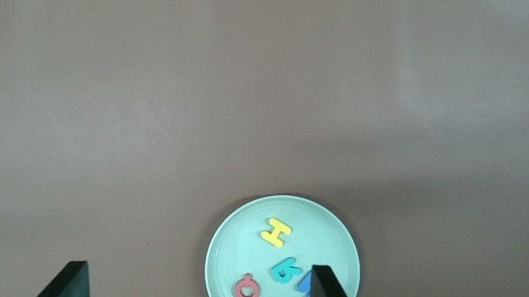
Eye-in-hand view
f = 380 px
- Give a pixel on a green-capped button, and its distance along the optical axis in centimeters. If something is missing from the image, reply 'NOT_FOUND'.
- NOT_FOUND
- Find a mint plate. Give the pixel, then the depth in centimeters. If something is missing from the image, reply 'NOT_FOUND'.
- (235,253), 51 centimetres
